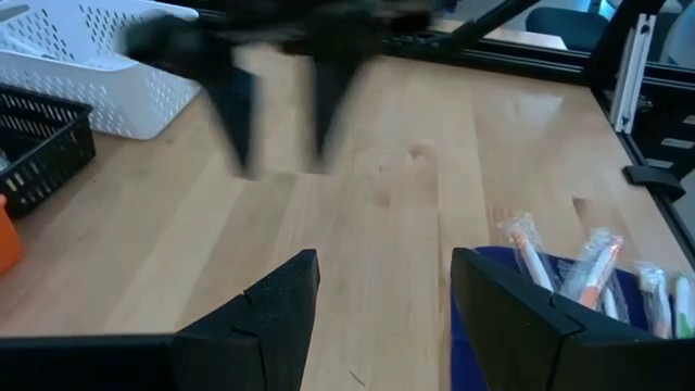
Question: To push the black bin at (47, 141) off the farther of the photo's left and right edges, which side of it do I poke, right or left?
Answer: Left

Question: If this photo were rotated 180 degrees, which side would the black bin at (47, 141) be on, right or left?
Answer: Right

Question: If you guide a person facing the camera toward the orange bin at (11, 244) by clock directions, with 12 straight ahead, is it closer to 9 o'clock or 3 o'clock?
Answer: 3 o'clock

